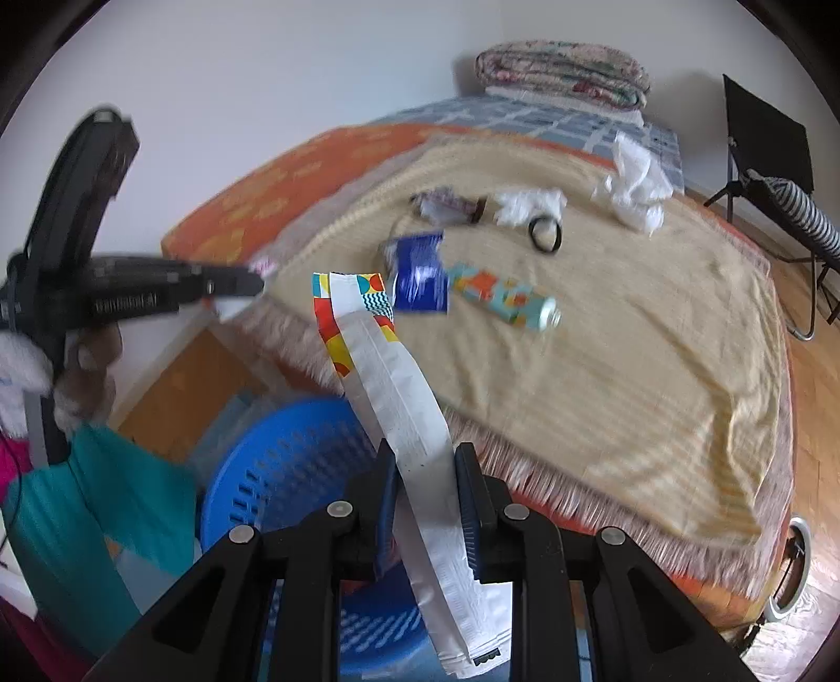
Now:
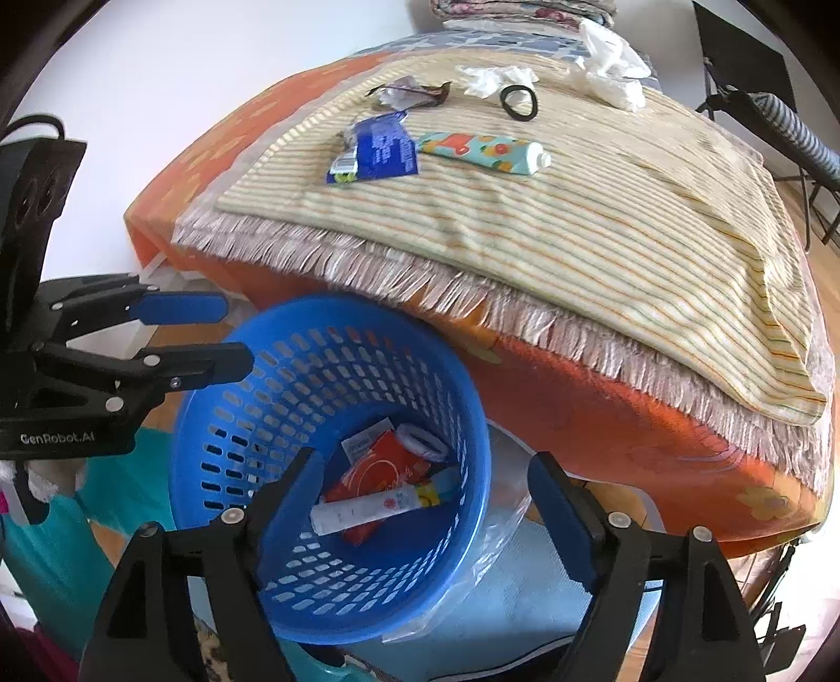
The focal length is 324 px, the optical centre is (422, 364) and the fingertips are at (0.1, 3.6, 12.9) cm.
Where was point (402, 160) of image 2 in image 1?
[435, 297]
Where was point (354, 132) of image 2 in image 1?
[395, 256]
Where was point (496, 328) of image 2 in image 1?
[489, 472]
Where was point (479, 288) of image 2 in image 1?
[481, 438]
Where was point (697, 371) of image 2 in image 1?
[638, 513]
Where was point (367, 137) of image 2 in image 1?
[406, 268]
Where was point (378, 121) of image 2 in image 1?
[417, 247]
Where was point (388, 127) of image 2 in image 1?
[425, 258]
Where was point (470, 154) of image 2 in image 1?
[493, 303]
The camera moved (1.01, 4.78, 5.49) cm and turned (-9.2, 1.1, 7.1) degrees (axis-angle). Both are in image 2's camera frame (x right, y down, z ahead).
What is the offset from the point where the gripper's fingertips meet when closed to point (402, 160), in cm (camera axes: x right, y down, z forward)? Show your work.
In image 1: (435, 297)
Lens distortion: too large to triangulate
Depth by eye ≈ 19.8 cm
Right of the camera ≈ -1.4 cm
Down from the camera ≈ -14.6 cm
From the fingertips = (right, down, depth) - fingertips = (-1.4, -14.6, 19.8) - (0.1, 3.6, 12.9) = (-1.5, -18.2, 6.9) cm
Between the fingers? no
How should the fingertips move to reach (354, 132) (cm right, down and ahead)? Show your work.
In image 1: (395, 256)
Lens distortion: too large to triangulate
Depth by eye ≈ 19.8 cm
Right of the camera ≈ -5.3 cm
Down from the camera ≈ -17.9 cm
From the fingertips = (right, down, depth) - fingertips = (-5.3, -17.9, 19.8) - (0.1, 3.6, 12.9) = (-5.4, -21.5, 6.9) cm
Between the fingers? no
